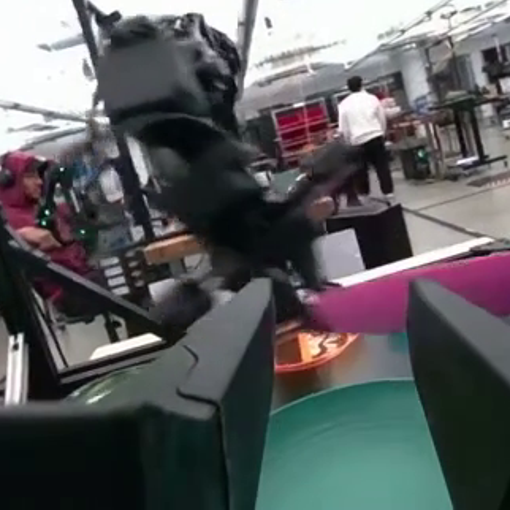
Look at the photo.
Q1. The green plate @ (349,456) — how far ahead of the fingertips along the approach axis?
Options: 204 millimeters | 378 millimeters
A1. 204 millimeters

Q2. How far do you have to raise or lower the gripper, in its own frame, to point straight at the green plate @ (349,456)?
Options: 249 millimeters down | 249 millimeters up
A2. 249 millimeters down

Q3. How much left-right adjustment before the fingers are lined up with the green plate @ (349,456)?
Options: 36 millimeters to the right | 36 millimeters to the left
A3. 36 millimeters to the right

